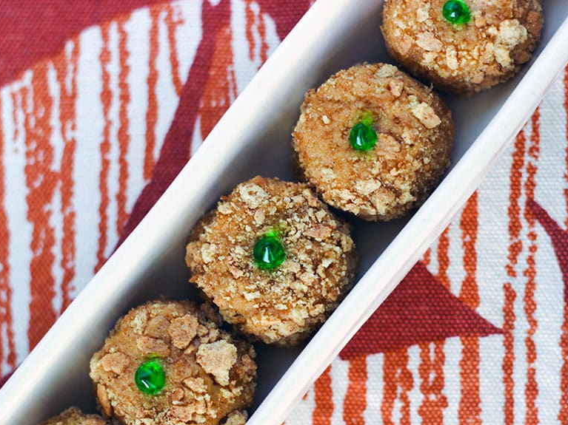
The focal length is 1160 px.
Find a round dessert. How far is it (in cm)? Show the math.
Location: (272, 259)
Edges: (215, 209), (329, 311)
Span in pixels = √((329 − 215)² + (311 − 209)²) = 153 px
Actual span ≈ 3.6 cm
Distance = focal length × actual span / span in pixels = 1160 × 3.6 / 153 = 27.3 cm
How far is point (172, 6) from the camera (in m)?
0.320
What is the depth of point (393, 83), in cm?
27.7
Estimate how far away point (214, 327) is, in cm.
27.5
